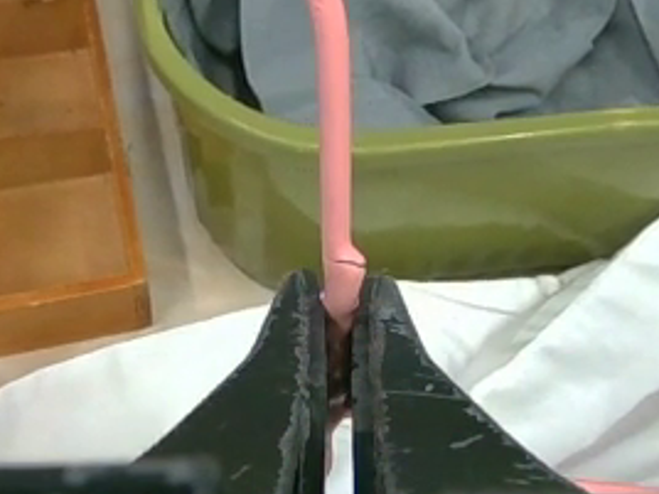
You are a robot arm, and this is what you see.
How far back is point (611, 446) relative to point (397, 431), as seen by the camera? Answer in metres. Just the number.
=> 0.301
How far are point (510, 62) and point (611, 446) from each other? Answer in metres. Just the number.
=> 0.185
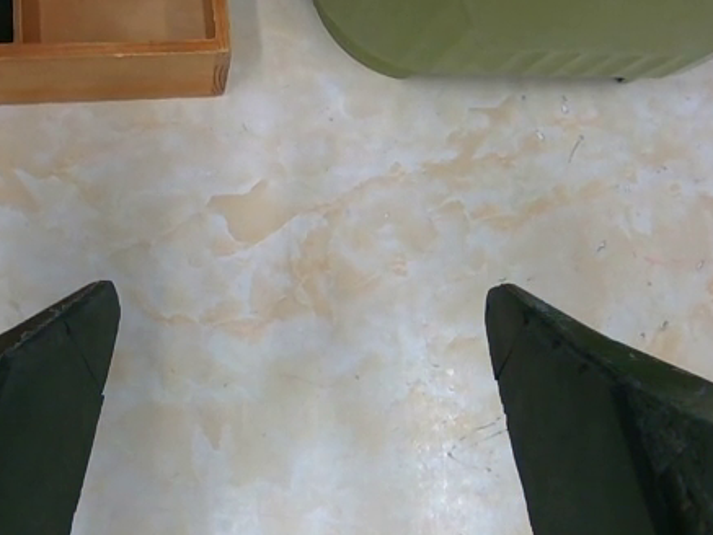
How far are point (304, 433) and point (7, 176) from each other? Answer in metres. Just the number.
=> 0.182
